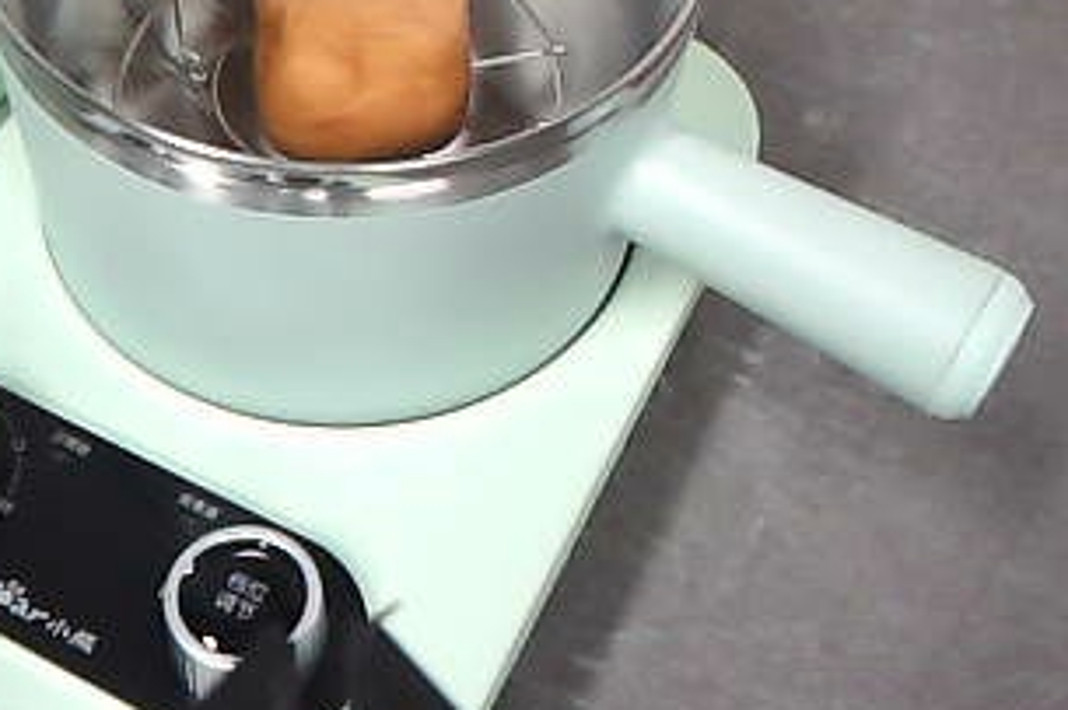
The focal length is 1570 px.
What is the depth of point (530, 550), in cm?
34.9
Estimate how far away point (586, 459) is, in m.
0.363
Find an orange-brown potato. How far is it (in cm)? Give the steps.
Position in the image: (362, 8)
Opposite edges: (260, 35), (467, 23)
Size in the image = √((467 - 260)² + (35 - 23)²) = 207 px
Physical size ≈ 4.5 cm
Depth = focal length · physical size / size in the image = 1570 · 4.5 / 207 = 34.1 cm
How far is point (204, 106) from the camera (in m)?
0.393
